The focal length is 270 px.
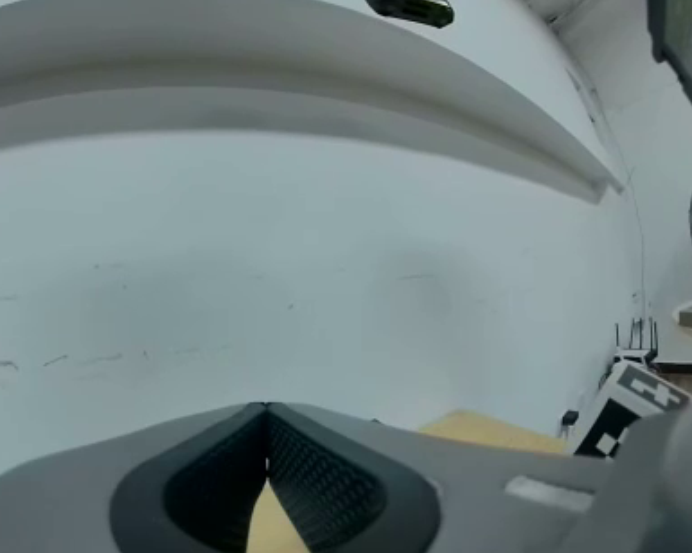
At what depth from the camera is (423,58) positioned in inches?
20.21

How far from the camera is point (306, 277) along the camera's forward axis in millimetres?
438

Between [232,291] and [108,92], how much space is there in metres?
0.424

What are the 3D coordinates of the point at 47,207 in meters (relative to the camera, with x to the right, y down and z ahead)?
(-0.429, -0.108, 0.239)

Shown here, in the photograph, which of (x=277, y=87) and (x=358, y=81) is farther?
(x=358, y=81)

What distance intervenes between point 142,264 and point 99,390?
0.195 m

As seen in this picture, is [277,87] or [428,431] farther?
[428,431]

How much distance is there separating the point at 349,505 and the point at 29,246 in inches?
19.21

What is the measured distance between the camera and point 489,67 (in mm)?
581

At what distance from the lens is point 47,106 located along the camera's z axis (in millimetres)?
235

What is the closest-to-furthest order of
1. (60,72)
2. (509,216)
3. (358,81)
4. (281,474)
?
1. (281,474)
2. (60,72)
3. (358,81)
4. (509,216)

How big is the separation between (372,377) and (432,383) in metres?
0.155

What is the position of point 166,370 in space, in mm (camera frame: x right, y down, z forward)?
(-245, 136, 311)

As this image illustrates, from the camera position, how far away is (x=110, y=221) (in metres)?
0.292

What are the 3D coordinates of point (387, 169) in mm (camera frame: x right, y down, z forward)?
(93, -224, 565)

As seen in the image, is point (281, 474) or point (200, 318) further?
point (200, 318)

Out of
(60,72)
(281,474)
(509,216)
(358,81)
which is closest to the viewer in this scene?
(281,474)

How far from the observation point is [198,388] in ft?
1.083

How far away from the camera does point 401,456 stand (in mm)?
73

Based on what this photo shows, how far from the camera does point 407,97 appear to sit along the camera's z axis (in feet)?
2.112

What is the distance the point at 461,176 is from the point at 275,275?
0.571m

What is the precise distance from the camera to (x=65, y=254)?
252 mm

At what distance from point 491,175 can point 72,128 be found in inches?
40.41
